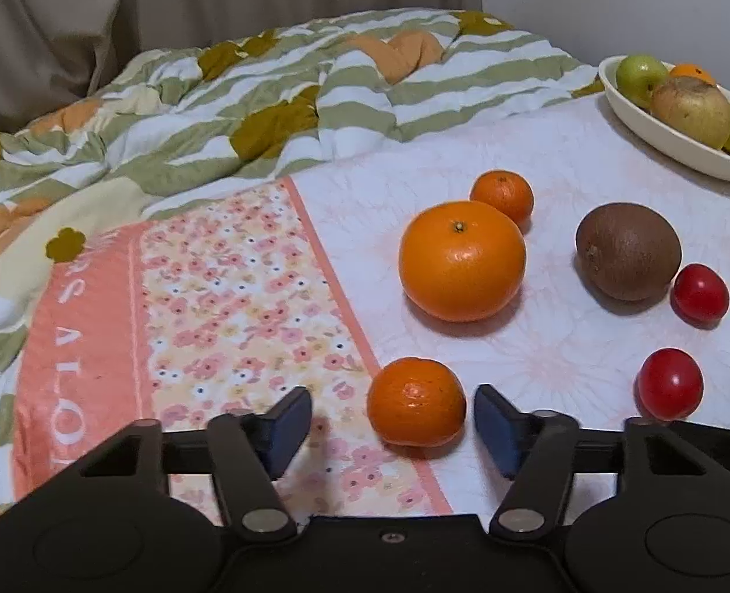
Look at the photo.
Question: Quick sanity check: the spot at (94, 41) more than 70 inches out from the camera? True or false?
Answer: false

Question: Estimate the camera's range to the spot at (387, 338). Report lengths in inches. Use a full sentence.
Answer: The depth of the spot at (387, 338) is 7.9 inches.

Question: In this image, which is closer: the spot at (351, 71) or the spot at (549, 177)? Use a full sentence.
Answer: Of the spot at (351, 71) and the spot at (549, 177), nearest the camera position is the spot at (549, 177).

